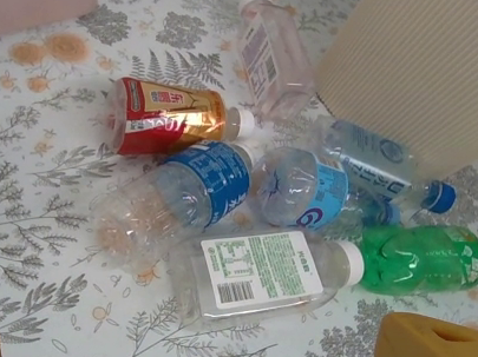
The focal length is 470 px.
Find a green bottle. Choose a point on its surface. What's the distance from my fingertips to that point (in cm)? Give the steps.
Where the fingertips would meet: at (187, 339), depth ≈ 9.3 cm
Green bottle: at (420, 259), depth ≈ 39.1 cm
Ahead = object depth - fingertip depth = 39.1 - 9.3 = 29.8 cm
Right of the fingertips ≈ 20.4 cm
Down from the fingertips ≈ 4.4 cm
Distance = √(ahead² + right² + down²) = √(29.8² + 20.4² + 4.4²) = 36.4 cm
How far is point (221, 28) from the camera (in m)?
0.559
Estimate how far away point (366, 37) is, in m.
0.470
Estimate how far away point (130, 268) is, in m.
0.364
